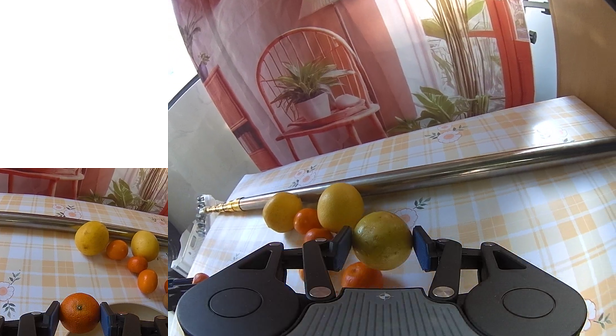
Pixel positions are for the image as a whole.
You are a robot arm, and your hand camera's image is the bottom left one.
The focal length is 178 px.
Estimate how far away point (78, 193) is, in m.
0.71
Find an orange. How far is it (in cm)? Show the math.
Location: (79, 312)
Edges: (79, 292), (79, 333)
Size in the image = 333 - 292 = 41 px
True size ≈ 3.5 cm
Distance from the camera = focal length × true size / size in the image = 178 × 3.5 / 41 = 15.2 cm
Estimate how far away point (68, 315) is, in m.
0.14
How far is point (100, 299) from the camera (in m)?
0.26
